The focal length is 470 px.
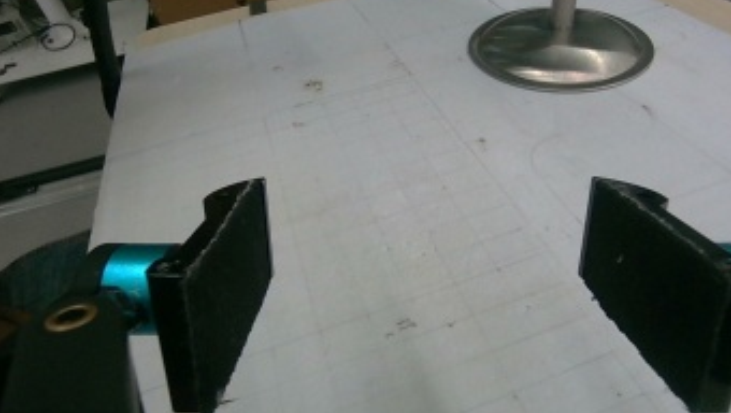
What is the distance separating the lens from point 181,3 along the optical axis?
199.8 centimetres

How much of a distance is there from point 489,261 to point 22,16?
2.86 m

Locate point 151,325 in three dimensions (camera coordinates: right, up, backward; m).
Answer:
(-0.034, -0.019, -0.076)

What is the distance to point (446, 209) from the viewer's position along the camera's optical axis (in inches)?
10.91

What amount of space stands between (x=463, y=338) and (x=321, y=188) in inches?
5.35

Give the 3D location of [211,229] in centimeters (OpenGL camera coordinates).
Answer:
(-2.6, -0.4, -8.1)

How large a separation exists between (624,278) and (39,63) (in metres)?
2.55

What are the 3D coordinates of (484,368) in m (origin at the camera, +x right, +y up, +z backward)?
(0.052, -0.071, -0.206)

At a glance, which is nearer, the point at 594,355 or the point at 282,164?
the point at 594,355

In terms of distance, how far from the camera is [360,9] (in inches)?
19.96

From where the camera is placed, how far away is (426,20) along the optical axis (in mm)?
469

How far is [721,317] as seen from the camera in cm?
6.5

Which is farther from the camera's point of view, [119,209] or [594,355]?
[119,209]

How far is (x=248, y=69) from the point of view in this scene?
43.7cm

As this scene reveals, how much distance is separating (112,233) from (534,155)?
27.4 centimetres

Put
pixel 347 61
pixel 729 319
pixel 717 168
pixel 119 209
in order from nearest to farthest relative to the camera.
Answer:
pixel 729 319 < pixel 717 168 < pixel 119 209 < pixel 347 61

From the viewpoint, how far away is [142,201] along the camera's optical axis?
31.9 cm

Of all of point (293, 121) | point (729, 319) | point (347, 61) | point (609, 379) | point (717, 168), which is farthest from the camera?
point (347, 61)

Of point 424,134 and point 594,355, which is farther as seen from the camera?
point 424,134

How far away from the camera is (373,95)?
0.38m

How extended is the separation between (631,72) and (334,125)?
23.2 cm

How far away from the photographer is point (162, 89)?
0.43 metres

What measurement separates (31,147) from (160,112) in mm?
1640
